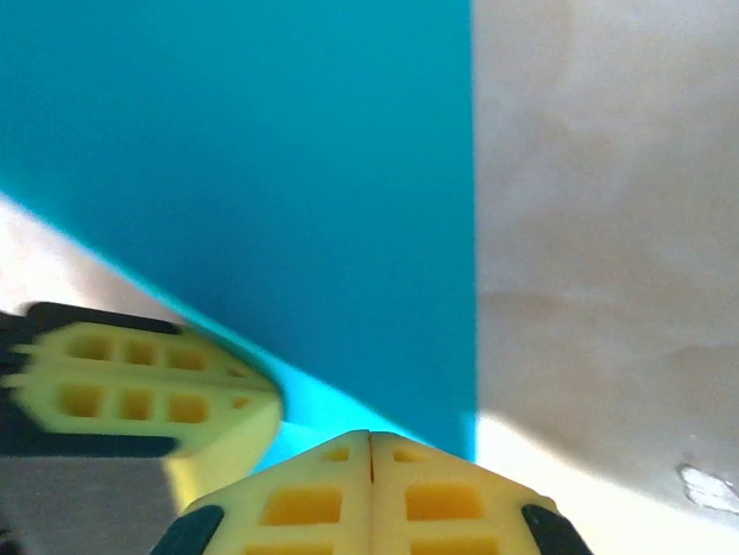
The spot at pixel (435, 189) nearer to the lens than the spot at pixel (290, 423)? Answer yes or no. -> Yes.
Is the spot at pixel (146, 433) less than 0.06 meters out from the lens? Answer yes or no. -> No.
i need the depth for the spot at pixel (404, 452)
(in meters) -> 0.081 meters.
Camera-to-spot at pixel (687, 13) range? (in meters) -> 0.065 meters.
Estimate the camera's range to the spot at pixel (270, 139). (in meters) -> 0.110 meters.
What's the z-distance of the spot at pixel (276, 235) from the camera? (in meters) -> 0.118 meters.
